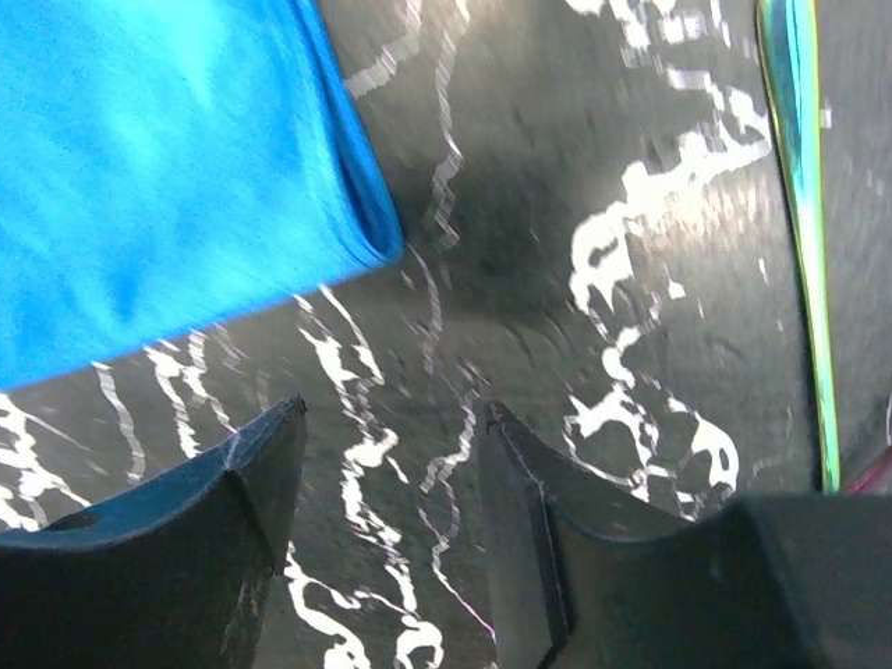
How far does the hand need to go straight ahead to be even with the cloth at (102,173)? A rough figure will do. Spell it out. Eight centimetres.
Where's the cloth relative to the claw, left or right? Left.
